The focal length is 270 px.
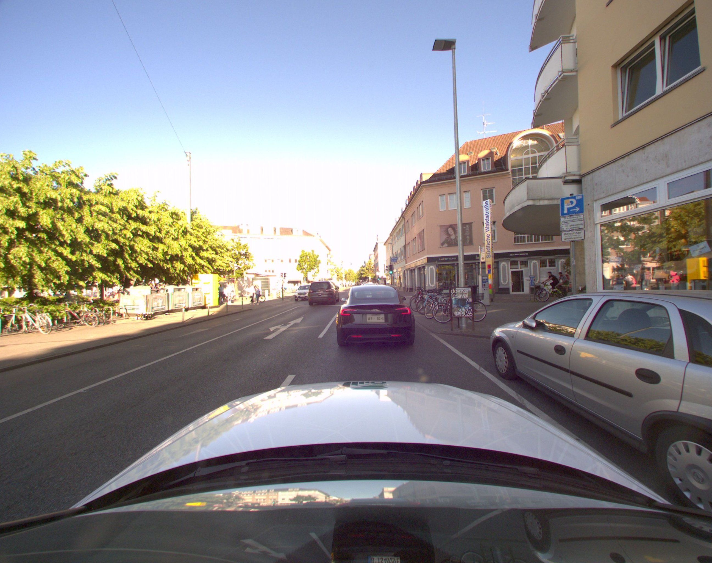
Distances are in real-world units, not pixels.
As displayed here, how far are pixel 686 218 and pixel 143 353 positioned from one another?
20.4 metres

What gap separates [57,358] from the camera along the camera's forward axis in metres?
6.67

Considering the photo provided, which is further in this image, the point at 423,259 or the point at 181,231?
the point at 423,259

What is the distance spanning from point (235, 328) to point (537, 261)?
24384mm

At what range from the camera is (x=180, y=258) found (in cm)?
1677

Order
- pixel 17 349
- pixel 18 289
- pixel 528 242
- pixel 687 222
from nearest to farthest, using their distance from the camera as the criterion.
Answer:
1. pixel 17 349
2. pixel 18 289
3. pixel 687 222
4. pixel 528 242

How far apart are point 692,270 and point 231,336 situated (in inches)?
446

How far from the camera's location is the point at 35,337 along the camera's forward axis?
895 cm

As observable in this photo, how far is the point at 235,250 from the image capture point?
33.5 m

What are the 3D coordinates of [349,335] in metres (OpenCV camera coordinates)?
(-0.24, 1.14, 5.53)

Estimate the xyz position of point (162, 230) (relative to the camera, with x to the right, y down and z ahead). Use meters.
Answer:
(-11.56, -2.82, 15.54)

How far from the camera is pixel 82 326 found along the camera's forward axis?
11.3 m

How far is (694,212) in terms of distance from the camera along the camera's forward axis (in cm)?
1133

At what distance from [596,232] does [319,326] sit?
8.83 meters

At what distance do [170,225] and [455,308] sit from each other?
17034mm

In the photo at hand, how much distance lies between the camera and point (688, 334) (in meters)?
1.86

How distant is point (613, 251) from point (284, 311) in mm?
14154

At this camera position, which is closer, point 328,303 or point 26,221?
point 26,221

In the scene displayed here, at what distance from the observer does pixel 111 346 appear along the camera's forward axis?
8.02 metres

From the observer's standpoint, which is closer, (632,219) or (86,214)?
(632,219)

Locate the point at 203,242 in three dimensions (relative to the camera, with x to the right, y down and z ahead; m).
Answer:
(-11.59, -2.73, 19.68)

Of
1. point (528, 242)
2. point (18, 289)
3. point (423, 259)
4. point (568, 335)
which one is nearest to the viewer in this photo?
point (568, 335)

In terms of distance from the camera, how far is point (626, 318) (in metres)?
2.38
